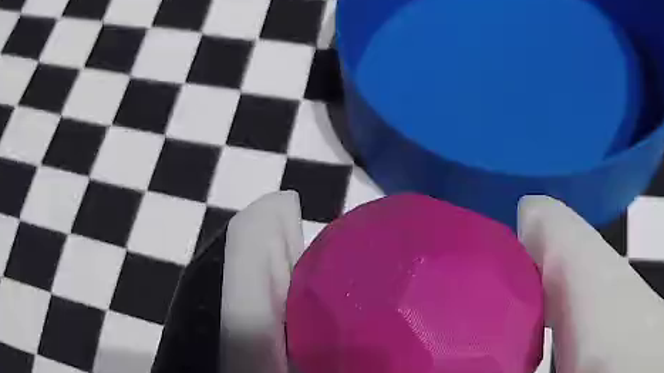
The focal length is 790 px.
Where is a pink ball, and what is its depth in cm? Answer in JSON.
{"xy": [413, 313], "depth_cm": 8.3}
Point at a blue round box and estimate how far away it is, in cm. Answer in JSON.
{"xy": [521, 36], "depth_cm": 25.5}
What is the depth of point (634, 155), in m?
0.184
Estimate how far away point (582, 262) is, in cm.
9.2
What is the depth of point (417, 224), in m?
0.094
